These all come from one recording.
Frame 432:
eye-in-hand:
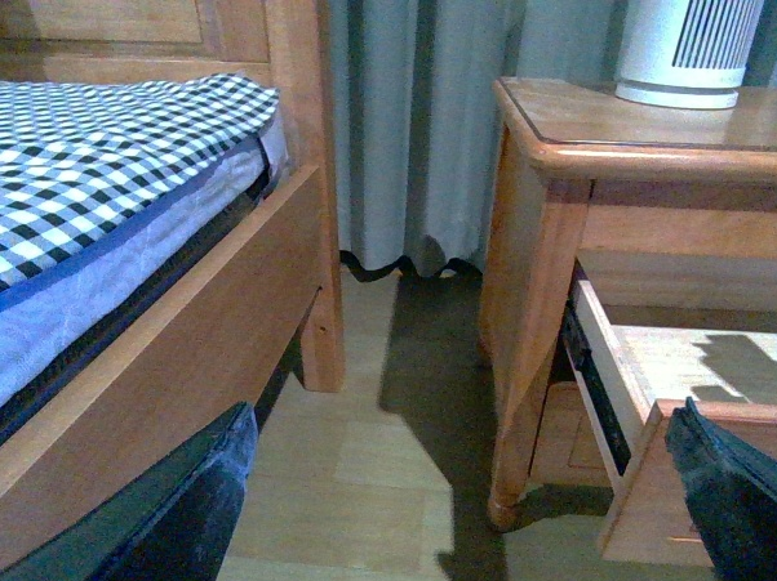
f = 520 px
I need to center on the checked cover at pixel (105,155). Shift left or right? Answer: left
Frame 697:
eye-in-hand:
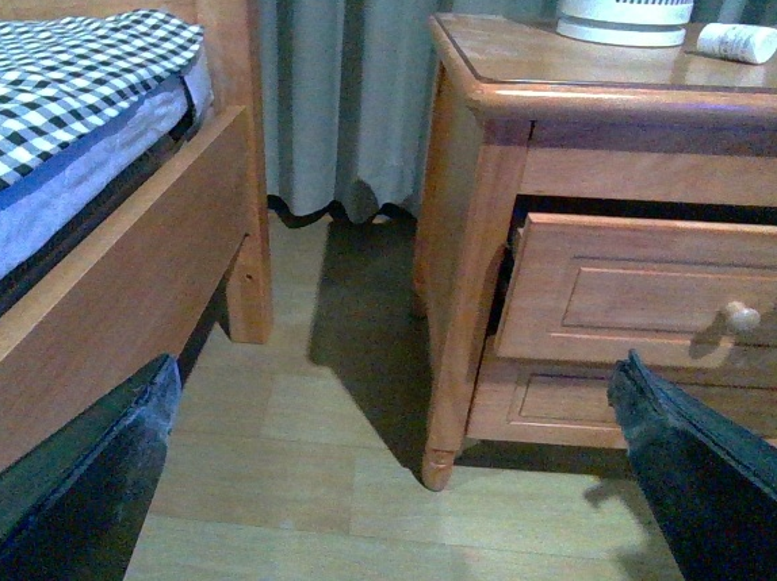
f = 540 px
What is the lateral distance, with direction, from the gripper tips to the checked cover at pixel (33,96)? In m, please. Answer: left 0.199 m
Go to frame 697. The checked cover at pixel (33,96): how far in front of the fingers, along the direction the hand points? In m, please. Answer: roughly 0.260 m
